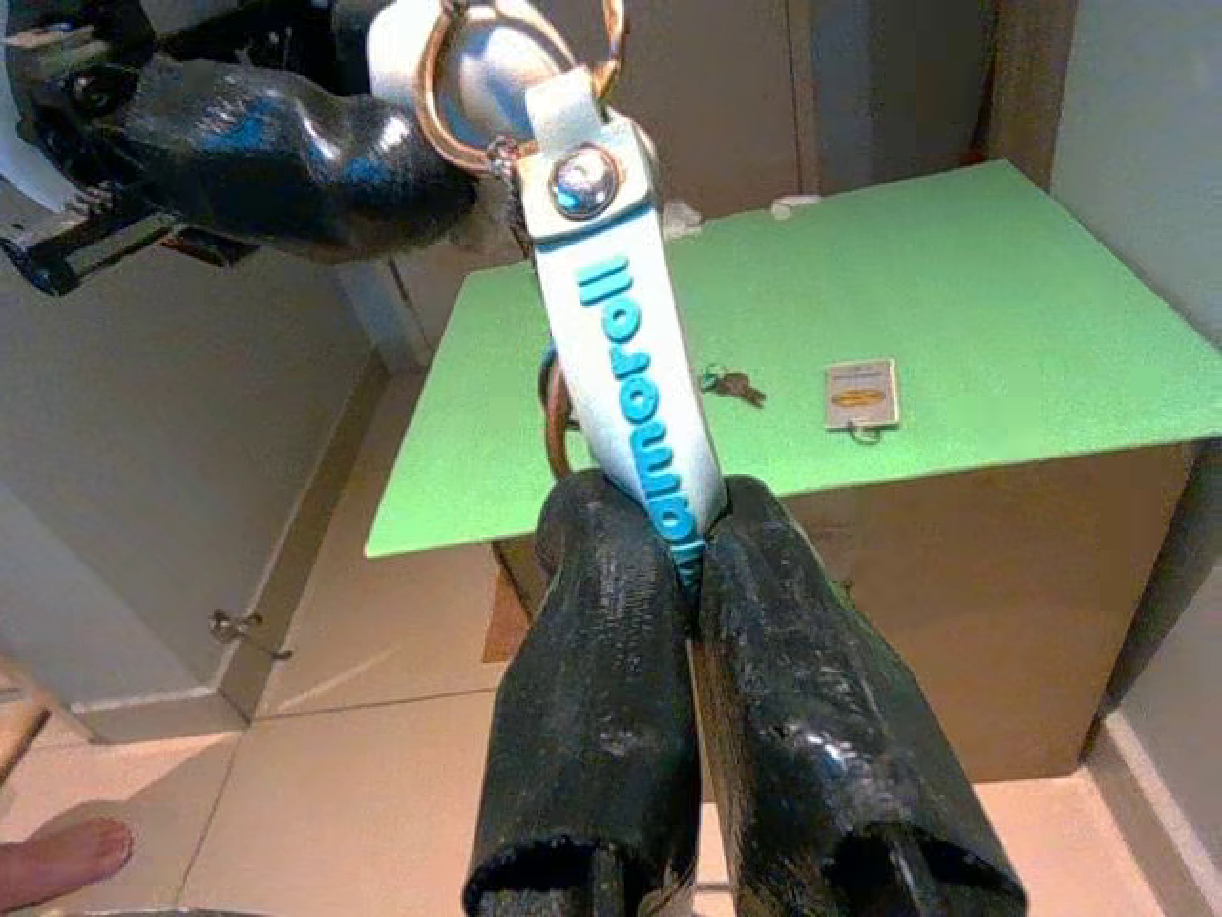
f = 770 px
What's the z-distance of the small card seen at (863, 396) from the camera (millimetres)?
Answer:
Roughly 554mm
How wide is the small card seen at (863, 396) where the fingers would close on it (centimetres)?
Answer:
Roughly 4.9cm
